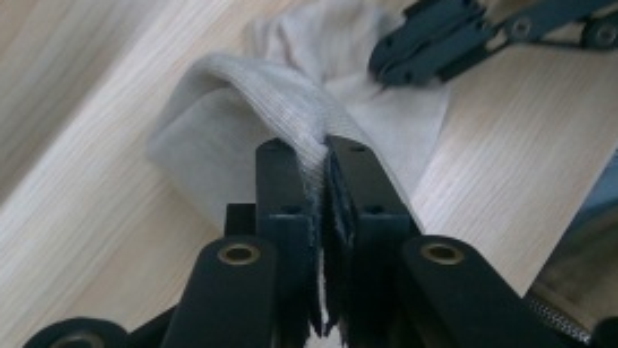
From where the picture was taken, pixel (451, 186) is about twenty centimetres away.
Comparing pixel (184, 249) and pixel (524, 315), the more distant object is pixel (184, 249).
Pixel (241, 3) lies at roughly nineteen centimetres from the camera.
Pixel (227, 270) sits seven centimetres from the camera.
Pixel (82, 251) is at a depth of sixteen centimetres.
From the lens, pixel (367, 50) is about nineteen centimetres away.
